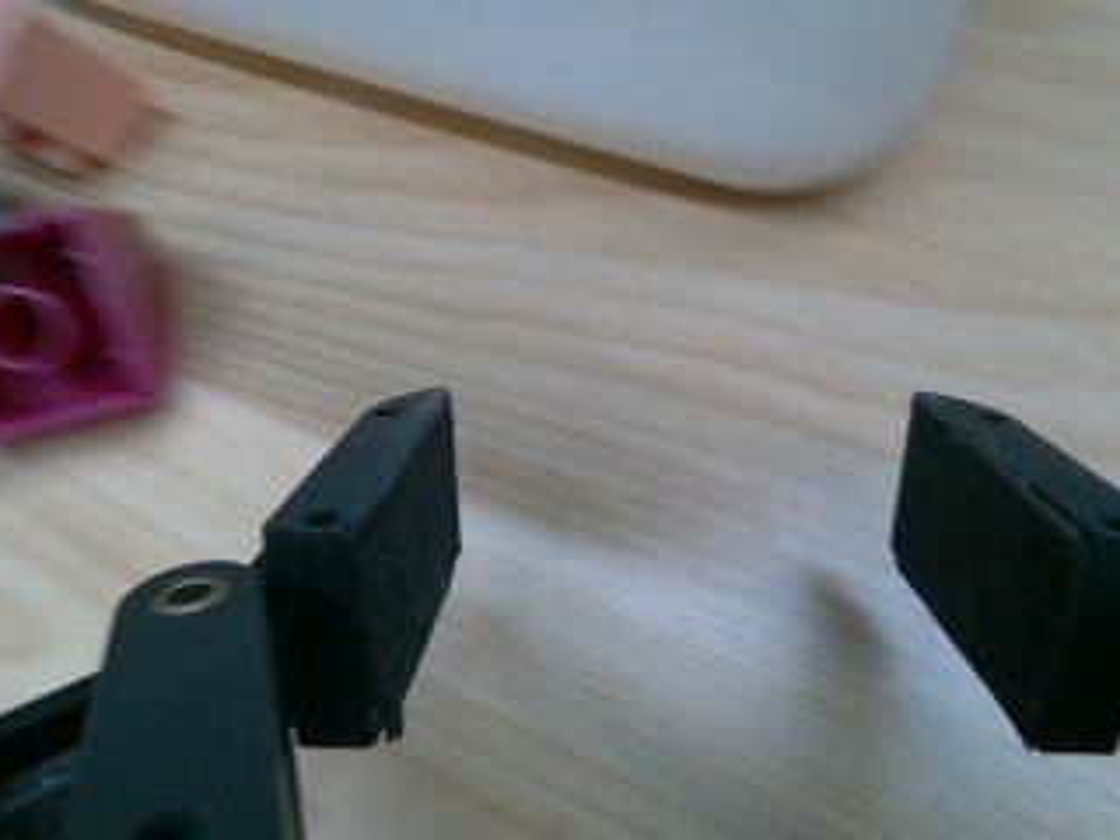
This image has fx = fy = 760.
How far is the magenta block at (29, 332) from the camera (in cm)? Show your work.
Actual size ≈ 3.3 cm
Edge pixels: (2, 218), (53, 429)
Size in pixels = √((53 − 2)² + (429 − 218)²) = 217 px
Distance = focal length × actual size ÷ size in pixels = 760 × 3.3 ÷ 217 = 11.6 cm
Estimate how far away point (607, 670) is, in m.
0.109
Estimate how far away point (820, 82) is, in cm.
13.2
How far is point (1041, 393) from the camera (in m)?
0.134
